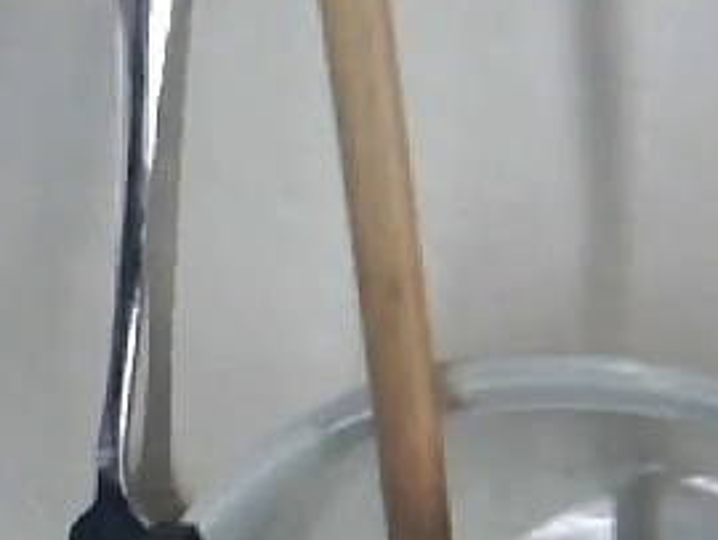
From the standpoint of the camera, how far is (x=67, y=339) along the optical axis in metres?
0.22

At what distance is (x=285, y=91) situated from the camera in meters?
0.20

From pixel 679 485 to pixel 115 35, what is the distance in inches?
4.23

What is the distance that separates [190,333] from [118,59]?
0.143 feet

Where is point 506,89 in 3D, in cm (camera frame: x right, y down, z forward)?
(2.1, -2.5, 18.3)

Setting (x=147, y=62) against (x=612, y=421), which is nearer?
(x=612, y=421)

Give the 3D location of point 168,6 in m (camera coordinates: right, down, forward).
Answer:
(-0.028, -0.039, 0.200)

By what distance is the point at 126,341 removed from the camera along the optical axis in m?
0.22

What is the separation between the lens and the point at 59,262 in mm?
218

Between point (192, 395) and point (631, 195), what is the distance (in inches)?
3.12

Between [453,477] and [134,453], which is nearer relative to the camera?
[453,477]

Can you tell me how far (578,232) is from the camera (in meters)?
0.18

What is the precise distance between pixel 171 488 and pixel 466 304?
2.45 inches

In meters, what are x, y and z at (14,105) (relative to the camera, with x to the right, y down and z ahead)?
(-0.054, -0.026, 0.214)

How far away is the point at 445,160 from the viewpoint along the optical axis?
0.19 meters

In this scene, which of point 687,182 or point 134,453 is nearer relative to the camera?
point 687,182

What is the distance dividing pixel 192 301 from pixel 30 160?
3.4 cm

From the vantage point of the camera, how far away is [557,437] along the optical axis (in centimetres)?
18.4

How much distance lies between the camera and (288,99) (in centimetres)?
19.7

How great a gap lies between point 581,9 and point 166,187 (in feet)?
0.23

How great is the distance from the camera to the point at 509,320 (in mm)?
191
